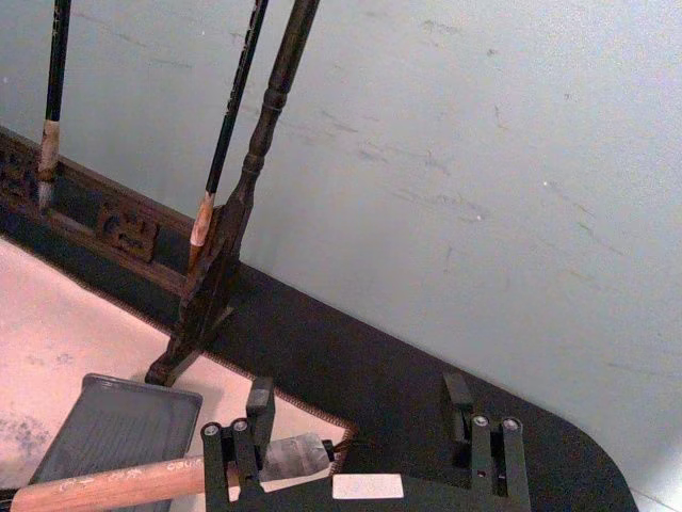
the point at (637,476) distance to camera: 44.8 centimetres
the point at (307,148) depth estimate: 41.9 centimetres
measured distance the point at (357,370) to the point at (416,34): 30.2 centimetres
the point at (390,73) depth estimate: 37.5 centimetres
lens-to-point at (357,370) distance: 38.7 centimetres
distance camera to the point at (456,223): 40.7 centimetres
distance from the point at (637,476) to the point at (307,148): 49.4 centimetres
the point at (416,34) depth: 35.9 centimetres
